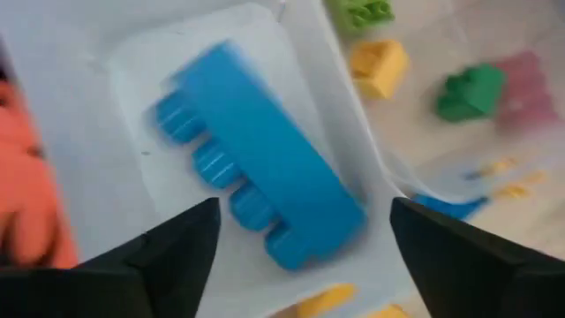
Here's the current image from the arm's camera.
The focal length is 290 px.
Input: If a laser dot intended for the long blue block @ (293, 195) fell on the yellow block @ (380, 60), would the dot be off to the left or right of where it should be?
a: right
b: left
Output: a
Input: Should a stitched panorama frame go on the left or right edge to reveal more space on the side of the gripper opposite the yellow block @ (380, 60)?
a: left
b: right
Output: a
